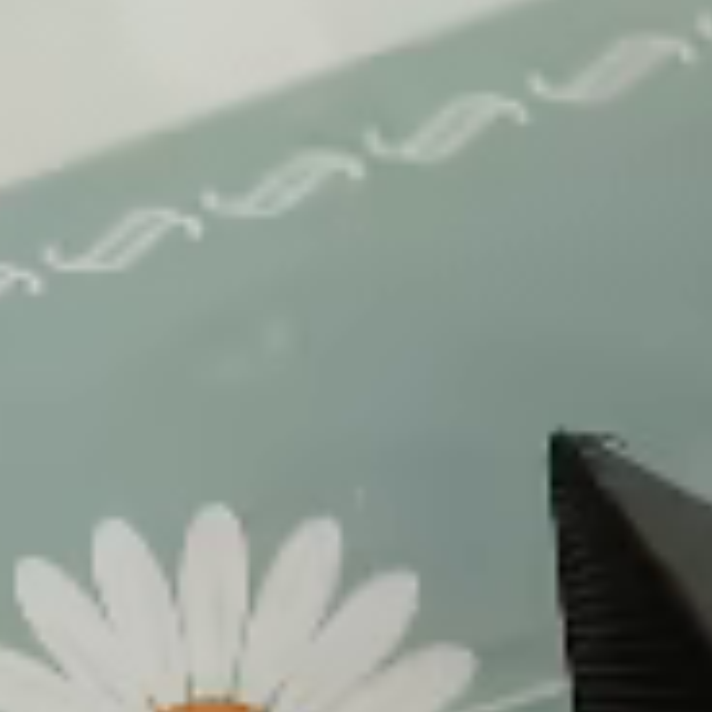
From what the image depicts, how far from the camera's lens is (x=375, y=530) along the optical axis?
38.6 cm

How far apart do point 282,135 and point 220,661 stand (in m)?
0.110

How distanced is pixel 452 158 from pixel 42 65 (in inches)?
3.35

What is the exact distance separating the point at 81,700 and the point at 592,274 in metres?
0.137

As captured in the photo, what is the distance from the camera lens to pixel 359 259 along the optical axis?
0.377 metres

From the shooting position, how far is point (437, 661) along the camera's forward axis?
0.389m

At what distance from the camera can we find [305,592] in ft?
1.271

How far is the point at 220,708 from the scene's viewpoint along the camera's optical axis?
391mm

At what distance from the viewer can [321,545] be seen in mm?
386

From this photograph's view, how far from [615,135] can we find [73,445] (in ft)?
0.417

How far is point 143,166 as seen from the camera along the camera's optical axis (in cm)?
37.4

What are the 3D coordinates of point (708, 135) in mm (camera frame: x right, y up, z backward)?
(70, 44, -373)

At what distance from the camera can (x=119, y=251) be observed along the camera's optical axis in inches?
14.85

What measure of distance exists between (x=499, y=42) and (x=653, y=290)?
59 millimetres

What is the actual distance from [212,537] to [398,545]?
38 mm

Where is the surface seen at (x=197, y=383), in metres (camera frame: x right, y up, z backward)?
(-0.032, -0.006, -0.381)

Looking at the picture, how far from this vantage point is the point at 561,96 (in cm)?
37.3

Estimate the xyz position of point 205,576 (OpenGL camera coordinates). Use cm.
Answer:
(-3.1, -4.5, -38.7)
